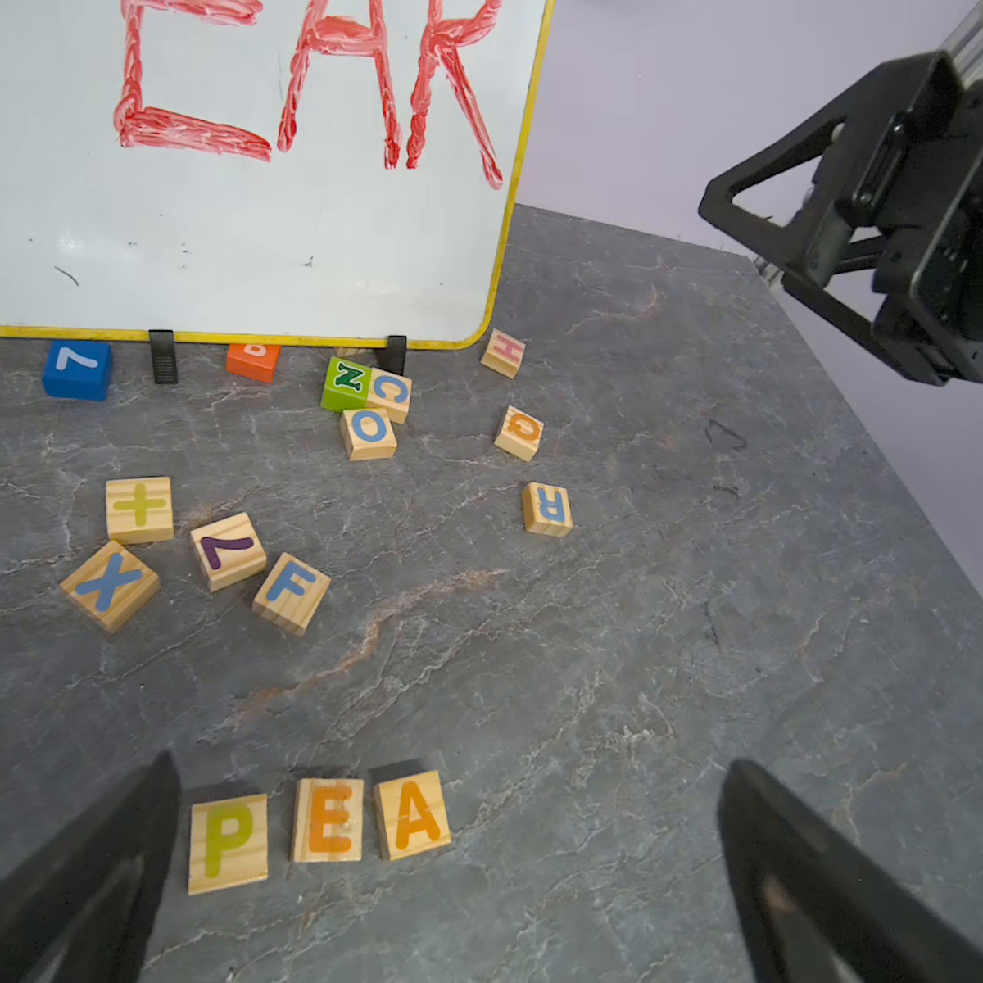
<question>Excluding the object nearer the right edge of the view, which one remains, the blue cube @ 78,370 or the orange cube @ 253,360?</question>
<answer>The blue cube</answer>
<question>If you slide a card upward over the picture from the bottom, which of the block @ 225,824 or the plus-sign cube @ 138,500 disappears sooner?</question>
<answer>The block</answer>
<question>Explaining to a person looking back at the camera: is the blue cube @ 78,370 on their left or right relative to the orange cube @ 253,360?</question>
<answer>Right</answer>
